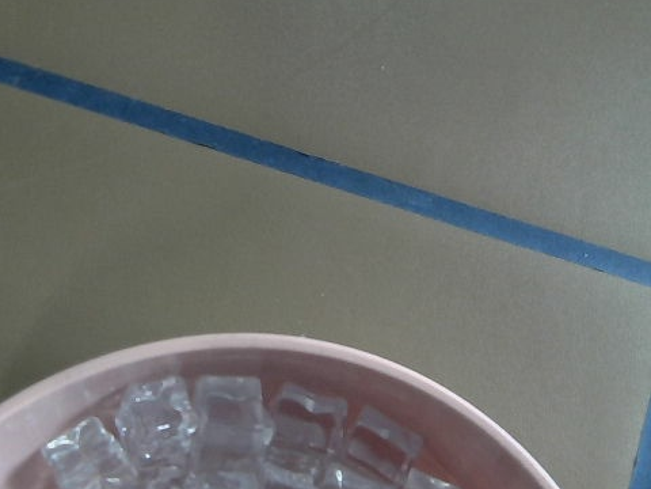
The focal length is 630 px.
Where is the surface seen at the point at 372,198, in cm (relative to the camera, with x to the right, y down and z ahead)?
(1.9, -1.8, 25.7)

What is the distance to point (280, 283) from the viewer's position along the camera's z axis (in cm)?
25.0

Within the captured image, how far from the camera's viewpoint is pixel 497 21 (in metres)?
0.271

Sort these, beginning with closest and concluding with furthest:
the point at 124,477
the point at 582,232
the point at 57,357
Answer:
1. the point at 124,477
2. the point at 57,357
3. the point at 582,232

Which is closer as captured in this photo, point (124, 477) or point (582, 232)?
point (124, 477)

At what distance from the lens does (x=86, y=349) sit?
0.241 meters

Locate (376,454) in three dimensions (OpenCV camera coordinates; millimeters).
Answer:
(16, 68, 201)

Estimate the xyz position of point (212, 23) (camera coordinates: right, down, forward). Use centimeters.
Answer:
(-4.6, -9.0, 26.0)

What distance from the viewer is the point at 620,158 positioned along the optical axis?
26.8cm

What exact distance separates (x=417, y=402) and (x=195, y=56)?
0.551 feet

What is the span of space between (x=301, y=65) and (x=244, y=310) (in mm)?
103

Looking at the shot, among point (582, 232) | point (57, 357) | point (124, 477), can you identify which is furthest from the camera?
point (582, 232)

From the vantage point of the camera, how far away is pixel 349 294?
251 millimetres

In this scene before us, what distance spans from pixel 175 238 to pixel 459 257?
114 mm

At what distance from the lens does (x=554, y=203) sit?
0.263 meters

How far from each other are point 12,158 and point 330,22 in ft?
0.453

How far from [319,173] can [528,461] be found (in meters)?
0.141

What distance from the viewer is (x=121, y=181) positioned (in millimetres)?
249

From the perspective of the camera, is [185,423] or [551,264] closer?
[185,423]

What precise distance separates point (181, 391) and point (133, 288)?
68 millimetres

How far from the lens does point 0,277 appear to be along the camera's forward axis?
24.1cm

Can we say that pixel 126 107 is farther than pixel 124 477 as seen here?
Yes

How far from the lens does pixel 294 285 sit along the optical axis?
0.250 meters
